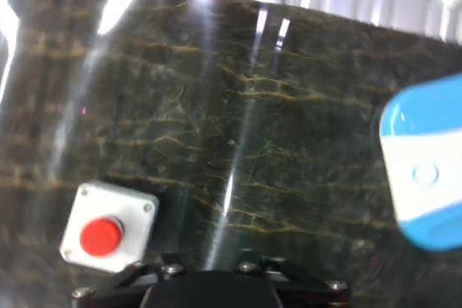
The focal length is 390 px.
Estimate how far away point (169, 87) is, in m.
0.42
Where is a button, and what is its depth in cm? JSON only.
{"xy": [101, 232], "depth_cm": 32.5}
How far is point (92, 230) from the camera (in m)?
0.33
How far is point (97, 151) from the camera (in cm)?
41.6
